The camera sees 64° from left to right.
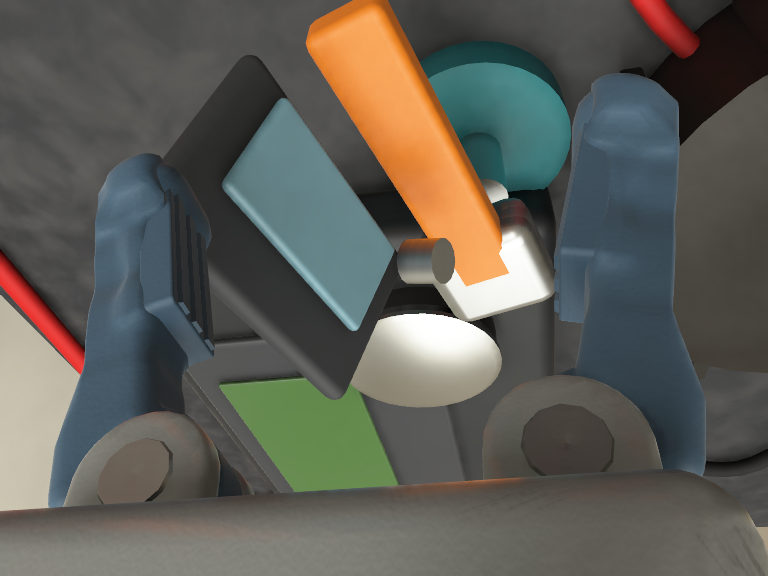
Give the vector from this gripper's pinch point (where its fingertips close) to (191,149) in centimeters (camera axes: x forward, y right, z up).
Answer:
(2.5, -4.4, 0.8)

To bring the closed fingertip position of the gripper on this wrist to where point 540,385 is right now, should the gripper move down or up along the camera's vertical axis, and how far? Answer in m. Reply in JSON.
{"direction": "down", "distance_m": 0.036}

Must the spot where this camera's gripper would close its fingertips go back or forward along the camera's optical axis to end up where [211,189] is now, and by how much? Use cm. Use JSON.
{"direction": "forward", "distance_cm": 3.0}

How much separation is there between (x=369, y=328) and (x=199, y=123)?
85 millimetres

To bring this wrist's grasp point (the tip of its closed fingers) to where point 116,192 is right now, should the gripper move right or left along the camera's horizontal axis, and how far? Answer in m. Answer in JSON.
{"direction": "left", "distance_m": 0.047}

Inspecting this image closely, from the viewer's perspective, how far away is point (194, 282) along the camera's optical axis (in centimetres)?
10.7

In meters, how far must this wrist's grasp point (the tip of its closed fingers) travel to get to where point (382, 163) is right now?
0.106

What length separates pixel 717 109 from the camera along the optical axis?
0.273 m

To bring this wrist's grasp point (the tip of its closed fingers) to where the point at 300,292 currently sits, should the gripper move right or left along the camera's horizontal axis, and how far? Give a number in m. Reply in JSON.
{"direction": "left", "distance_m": 0.022}

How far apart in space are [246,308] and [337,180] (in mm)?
48

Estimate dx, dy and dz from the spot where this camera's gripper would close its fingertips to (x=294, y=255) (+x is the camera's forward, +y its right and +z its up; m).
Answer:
(0.048, -0.023, -0.016)

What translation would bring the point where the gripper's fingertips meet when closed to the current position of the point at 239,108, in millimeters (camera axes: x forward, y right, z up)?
(36, -35, 21)

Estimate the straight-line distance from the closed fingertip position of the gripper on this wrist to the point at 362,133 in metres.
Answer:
0.100

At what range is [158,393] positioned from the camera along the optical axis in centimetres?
8.8

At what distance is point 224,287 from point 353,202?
52 millimetres

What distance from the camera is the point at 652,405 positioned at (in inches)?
2.67

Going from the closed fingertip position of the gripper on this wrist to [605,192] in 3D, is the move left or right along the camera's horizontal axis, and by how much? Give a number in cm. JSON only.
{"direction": "right", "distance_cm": 3.4}

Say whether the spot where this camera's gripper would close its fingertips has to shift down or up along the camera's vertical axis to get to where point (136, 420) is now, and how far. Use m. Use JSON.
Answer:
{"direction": "down", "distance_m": 0.042}

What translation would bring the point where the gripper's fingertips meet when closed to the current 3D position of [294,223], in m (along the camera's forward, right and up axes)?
(0.047, -0.023, -0.007)

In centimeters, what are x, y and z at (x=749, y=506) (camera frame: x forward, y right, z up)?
(72.0, 42.6, -25.5)
